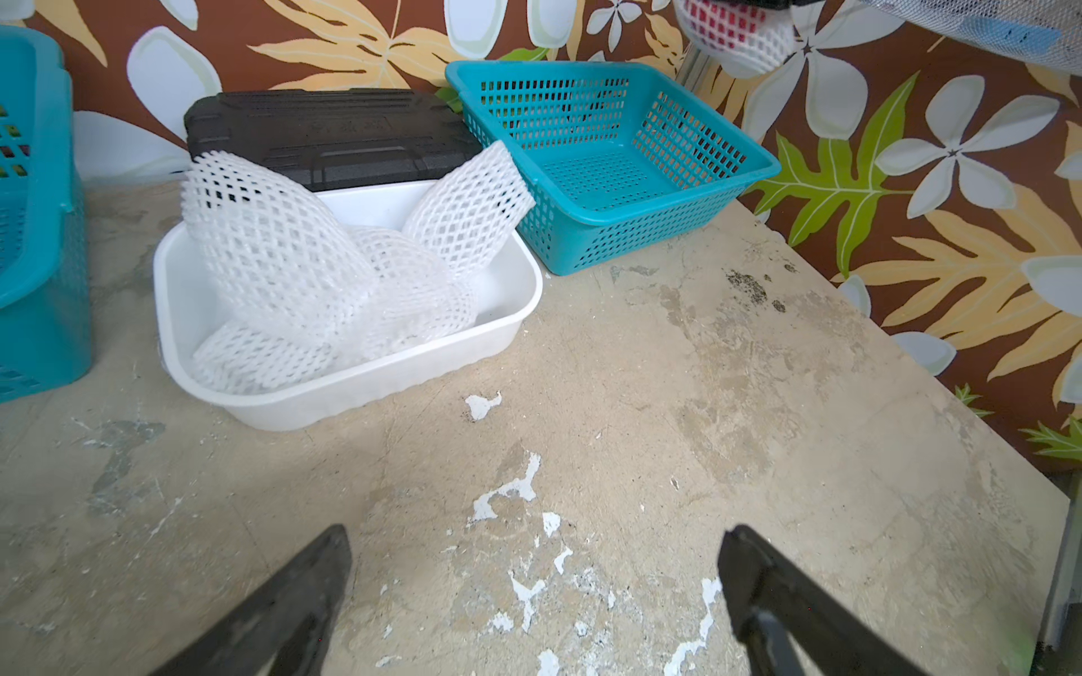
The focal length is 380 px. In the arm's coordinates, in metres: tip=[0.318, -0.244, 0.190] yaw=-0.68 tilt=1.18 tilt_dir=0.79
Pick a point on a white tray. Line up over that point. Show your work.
White tray: at (193, 313)
Spot straight below the gripper: (466, 621)
Gap right in the picture ≈ -0.202 m
Gap up in the picture ≈ 0.148 m
Picture right, in the arm's axes = (cos(yaw), sin(yaw)) = (cos(-0.68), sin(-0.68)) = (0.778, -0.629)
Picture up, in the arm's axes = (-sin(yaw), cos(yaw)) = (0.629, 0.778)
Move = gap right * picture right + gap up * picture up = -0.202 * (0.778, -0.629) + 0.148 * (0.629, 0.778) = (-0.064, 0.242) m
Target = tip + move = (0.318, -0.244) + (-0.064, 0.242) = (0.254, -0.002) m
Distance to move = sqrt((-0.064)^2 + 0.242^2) = 0.250 m
Lined up before moving (within 0.02 m)? 0.250 >= 0.02, so no
